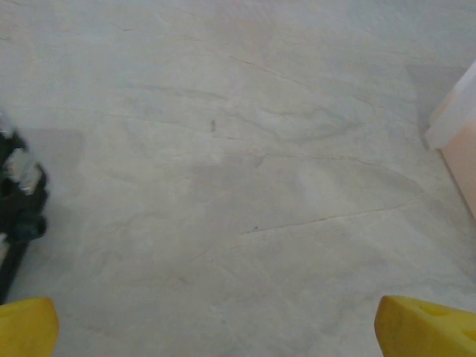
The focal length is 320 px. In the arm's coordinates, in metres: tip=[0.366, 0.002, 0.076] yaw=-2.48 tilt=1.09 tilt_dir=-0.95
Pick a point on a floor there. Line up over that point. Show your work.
Floor there: pixel (250, 188)
Going straight down, the gripper lands at: (205, 352)
Error right in the image ≈ 0.025 m
Error up in the image ≈ 0.088 m
Image right, in the arm's axes = (cos(yaw), sin(yaw)) = (cos(-2.48), sin(-2.48)) = (-0.789, -0.614)
Image up, in the arm's axes = (-sin(yaw), cos(yaw)) = (0.614, -0.789)
Move = error right * image right + error up * image up = 0.025 * (-0.789, -0.614) + 0.088 * (0.614, -0.789) = (0.034, -0.085) m
Target = tip + move = (0.366, 0.002) + (0.034, -0.085) = (0.400, -0.083) m
Length of the move = sqrt(0.034^2 + (-0.085)^2) = 0.092 m
Lined up already (within 0.02 m)? 0.092 >= 0.02, so no
